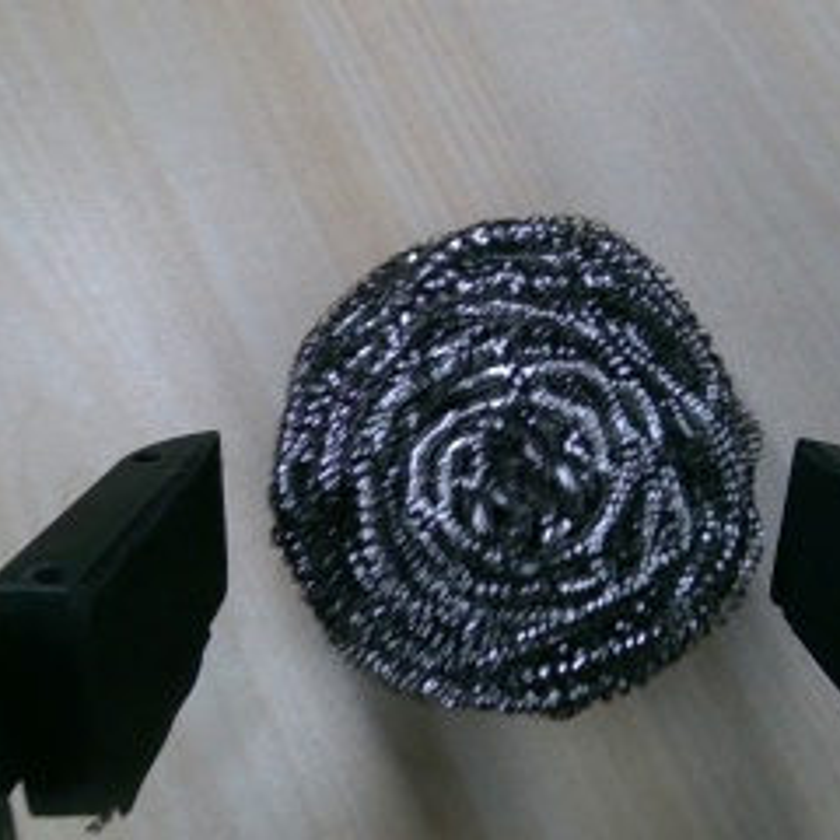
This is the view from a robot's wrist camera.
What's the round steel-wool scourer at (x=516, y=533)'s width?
around 5.4 centimetres
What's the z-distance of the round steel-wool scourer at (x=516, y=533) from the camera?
around 8.4 centimetres
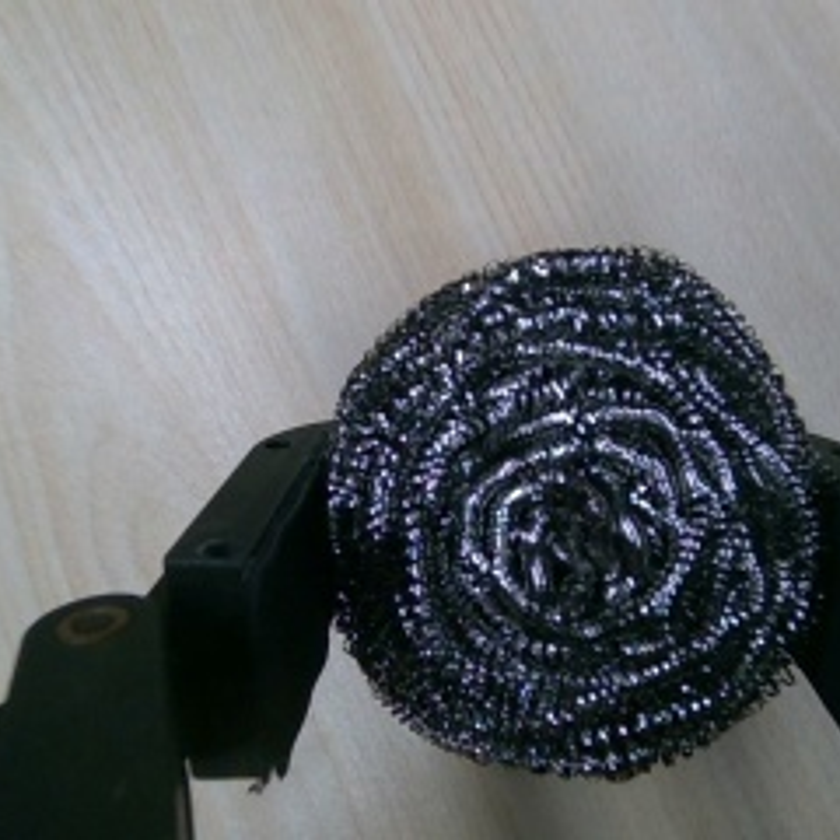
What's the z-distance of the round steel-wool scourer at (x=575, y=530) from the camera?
around 6.9 centimetres
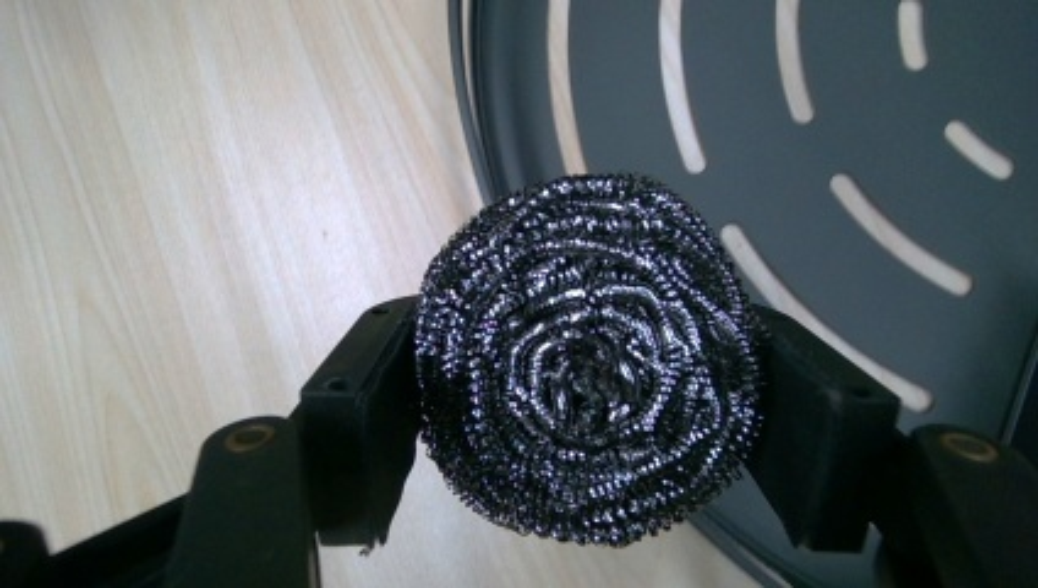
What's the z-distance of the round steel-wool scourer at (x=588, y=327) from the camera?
around 6.9 centimetres
